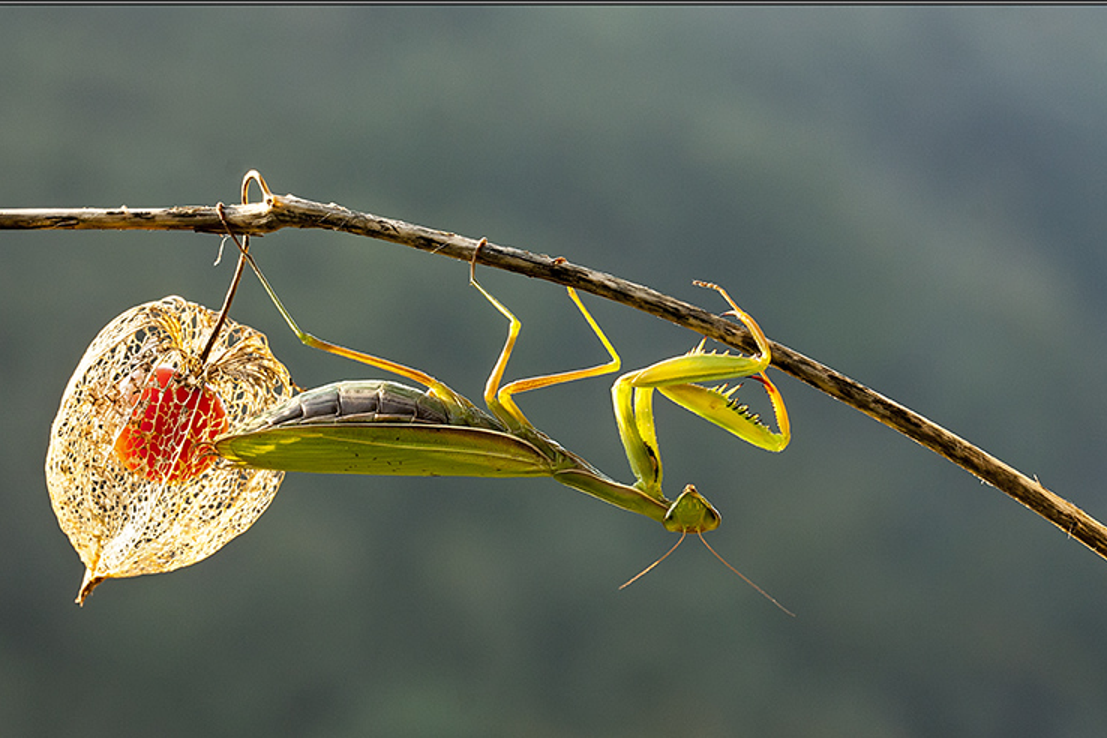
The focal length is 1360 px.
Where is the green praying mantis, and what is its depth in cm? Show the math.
Pixel: (501, 428)
Edge pixels: (222, 437), (789, 428)
Size in pixels = sqrt((789 - 222)^2 + (437 - 428)^2) = 567 px
Physical size: about 7.1 cm
Distance = focal length * physical size / size in pixels = 1360 * 7.1 / 567 = 17.0 cm
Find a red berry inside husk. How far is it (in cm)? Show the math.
Pixel: (171, 431)
Edge pixels: (138, 474), (203, 386)
Size in pixels = sqrt((203 - 138)^2 + (474 - 386)^2) = 109 px
Physical size: about 1.4 cm
Distance = focal length * physical size / size in pixels = 1360 * 1.4 / 109 = 17.5 cm
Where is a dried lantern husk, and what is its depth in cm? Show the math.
Pixel: (159, 440)
Edge pixels: (81, 602), (207, 311)
Size in pixels = sqrt((207 - 81)^2 + (602 - 311)^2) = 317 px
Physical size: about 4.2 cm
Distance = focal length * physical size / size in pixels = 1360 * 4.2 / 317 = 18.0 cm
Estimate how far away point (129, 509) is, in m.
0.181
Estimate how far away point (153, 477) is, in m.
0.178
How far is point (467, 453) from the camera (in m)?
0.172
